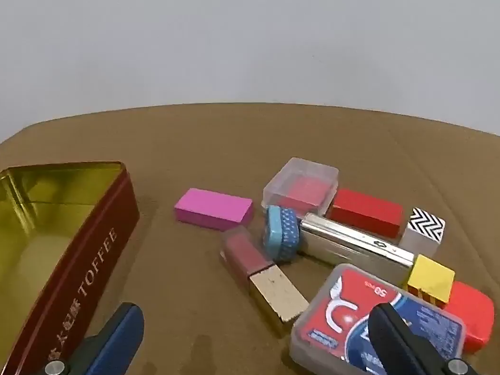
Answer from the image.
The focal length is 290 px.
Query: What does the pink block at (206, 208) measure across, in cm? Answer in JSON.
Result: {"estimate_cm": 2.8}
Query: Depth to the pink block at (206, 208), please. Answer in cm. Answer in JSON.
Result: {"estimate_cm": 20.5}
